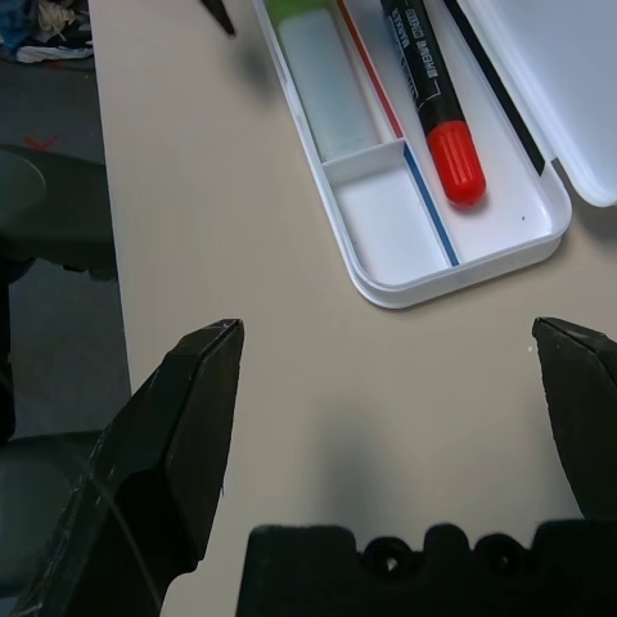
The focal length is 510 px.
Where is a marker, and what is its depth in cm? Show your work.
Position in the image: (447, 131)
Edges: (416, 107), (456, 94)
Apparent span = √((456 - 416)² + (107 - 94)²) = 42 px
Real span ≈ 1.7 cm
Depth = focal length · real span / apparent span = 510 · 1.7 / 42 = 20.6 cm
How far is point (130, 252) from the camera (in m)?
0.212
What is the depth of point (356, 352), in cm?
19.1
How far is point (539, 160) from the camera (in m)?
0.202
